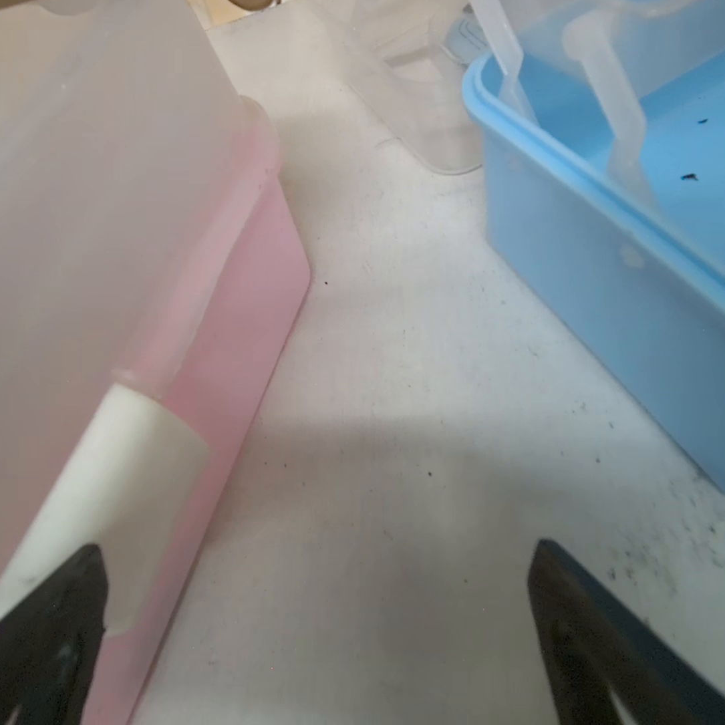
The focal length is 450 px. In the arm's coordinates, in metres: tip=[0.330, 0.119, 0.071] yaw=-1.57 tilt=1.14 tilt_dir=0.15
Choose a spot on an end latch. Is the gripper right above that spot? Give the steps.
End latch: pixel (113, 500)
Going straight down, the gripper lands at: (360, 612)
Error right in the image ≈ -0.041 m
Error up in the image ≈ 0.014 m
Image right, in the arm's axes = (cos(yaw), sin(yaw)) = (cos(-1.57), sin(-1.57)) = (0.001, -1.000)
Image up, in the arm's axes = (-sin(yaw), cos(yaw)) = (1.000, 0.001)
Move = error right · image right + error up · image up = -0.041 · (0.001, -1.000) + 0.014 · (1.000, 0.001) = (0.014, 0.041) m
Target = tip + move = (0.330, 0.119) + (0.014, 0.041) = (0.344, 0.160) m
Distance to move = √(0.014² + 0.041²) = 0.043 m
Lined up (within 0.02 m)? 0.043 ≥ 0.02, so no
